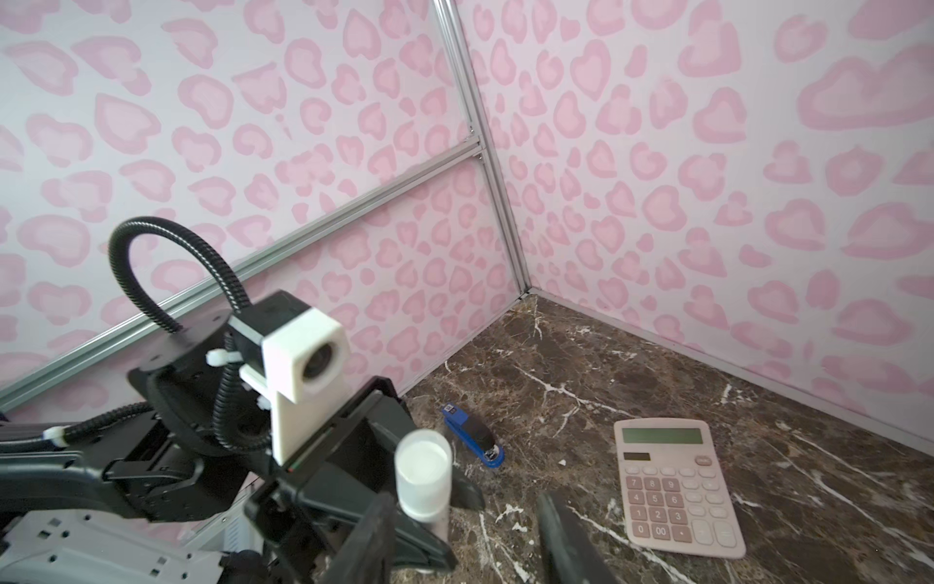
Would it be false to say the blue stapler is to the left of the calculator from the camera's view? Answer: no
If a gripper can open just wide enough to grasp the white tube, can it open wide enough to grasp the calculator? Answer: no
After a 90-degree counterclockwise rotation of the image, is the calculator positioned above or below the white tube? Answer: above
Is the arm more likely to bump nearby things while moving the white tube than while moving the calculator? Answer: no
If the blue stapler and the white tube were lined up directly in front of the lens without changing how far each is from it, which would be at least partly hidden, the white tube or the blue stapler? Answer: the blue stapler
